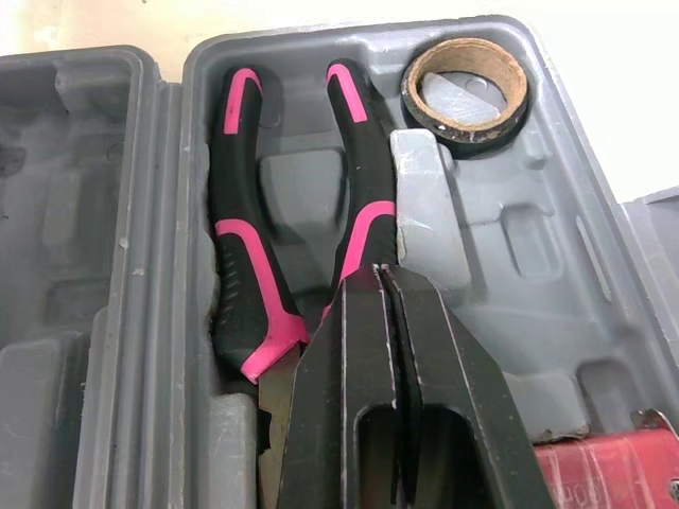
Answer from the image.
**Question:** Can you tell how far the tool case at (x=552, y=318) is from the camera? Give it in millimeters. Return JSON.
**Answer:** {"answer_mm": 105}

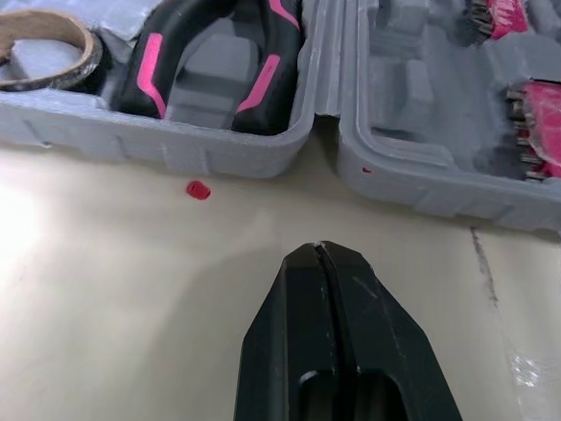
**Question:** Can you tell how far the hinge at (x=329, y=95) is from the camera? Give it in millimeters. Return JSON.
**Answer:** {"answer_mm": 111}

